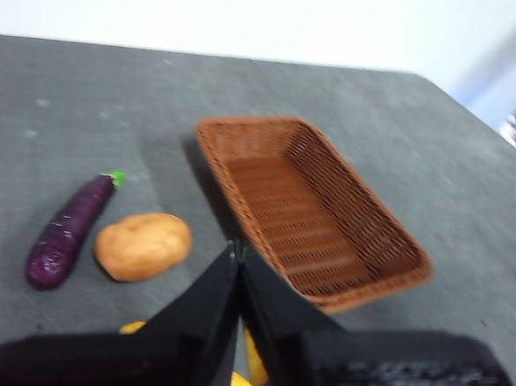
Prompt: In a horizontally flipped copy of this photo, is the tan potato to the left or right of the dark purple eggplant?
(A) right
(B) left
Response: (B) left

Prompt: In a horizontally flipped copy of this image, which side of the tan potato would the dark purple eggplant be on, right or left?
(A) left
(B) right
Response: (B) right

